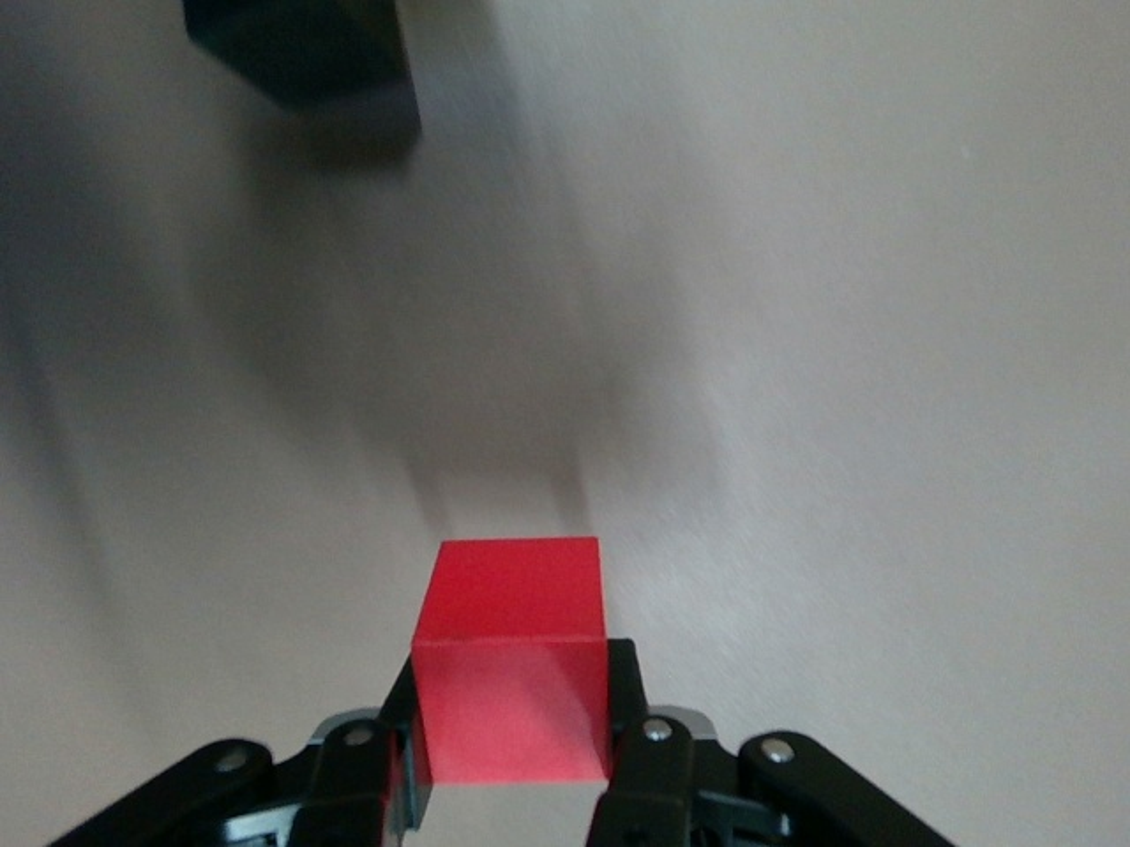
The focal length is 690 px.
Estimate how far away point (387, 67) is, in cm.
16.3
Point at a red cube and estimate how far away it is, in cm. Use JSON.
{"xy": [512, 639], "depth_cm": 12.6}
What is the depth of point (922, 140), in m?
0.191
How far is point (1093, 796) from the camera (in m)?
0.220
